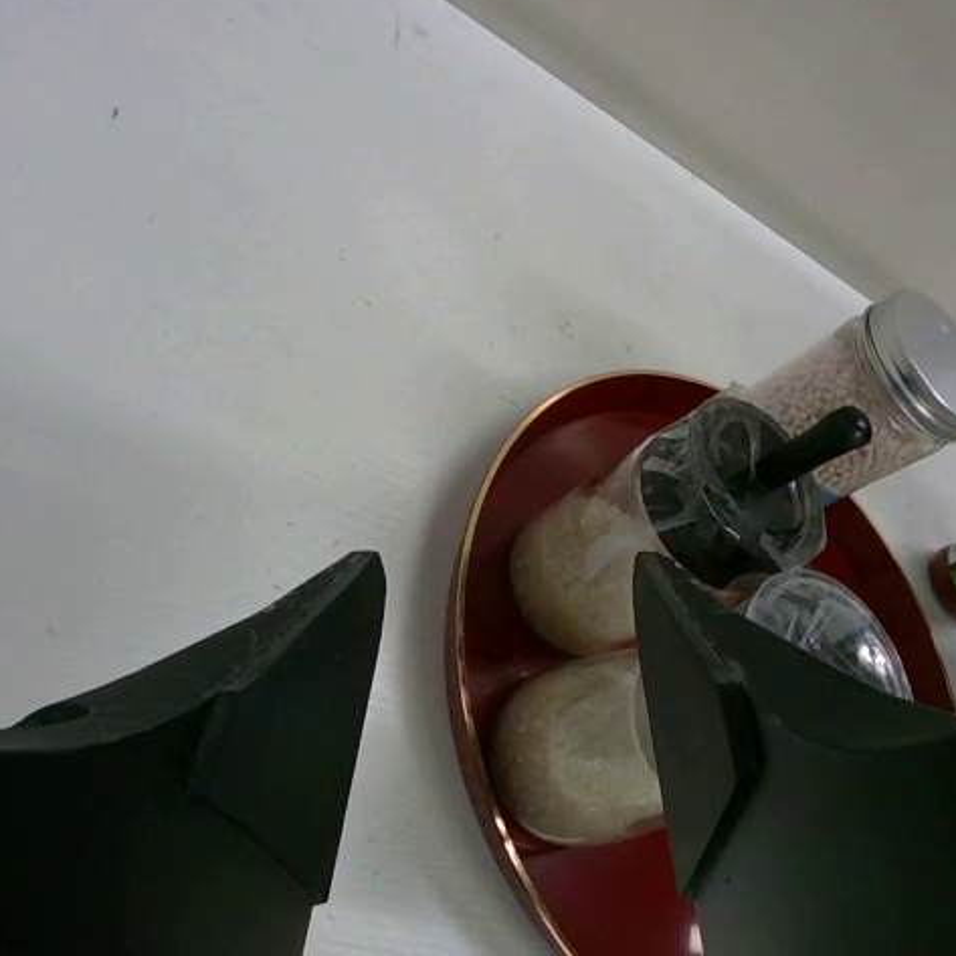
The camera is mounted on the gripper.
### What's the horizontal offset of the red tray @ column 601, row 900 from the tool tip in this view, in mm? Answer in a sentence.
The arm's lateral step to align the jaws with the red tray @ column 601, row 900 is 30 mm right.

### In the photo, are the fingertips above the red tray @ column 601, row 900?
Yes.

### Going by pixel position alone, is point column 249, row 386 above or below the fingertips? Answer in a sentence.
Point column 249, row 386 appears above the fingertips in the photo.

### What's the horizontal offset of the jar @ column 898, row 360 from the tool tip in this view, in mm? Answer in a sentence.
The arm's lateral step to align the jaws with the jar @ column 898, row 360 is 130 mm right.

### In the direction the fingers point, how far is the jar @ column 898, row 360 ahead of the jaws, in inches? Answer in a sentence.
Depth-wise, along the approach, the jar @ column 898, row 360 lies in front of the fingers by 5 in.

